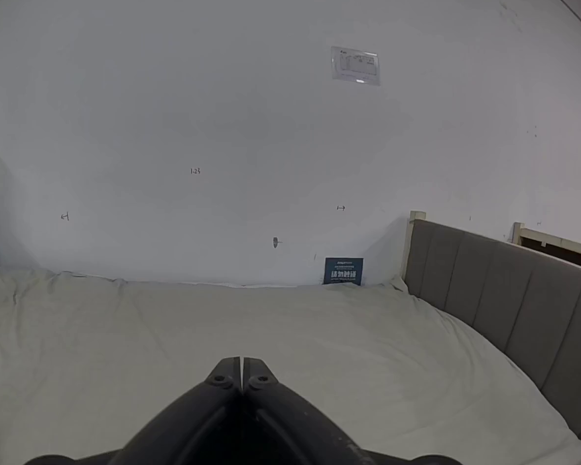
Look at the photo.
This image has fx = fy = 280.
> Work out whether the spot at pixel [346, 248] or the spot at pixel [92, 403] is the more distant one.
The spot at pixel [346, 248]
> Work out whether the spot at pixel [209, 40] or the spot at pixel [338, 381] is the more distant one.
The spot at pixel [209, 40]
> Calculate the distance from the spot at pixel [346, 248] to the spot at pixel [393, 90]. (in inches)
~29.6 in
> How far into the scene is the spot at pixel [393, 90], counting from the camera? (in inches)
~44.7 in
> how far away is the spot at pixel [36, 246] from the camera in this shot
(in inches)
~38.9 in
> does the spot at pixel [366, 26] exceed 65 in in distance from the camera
No
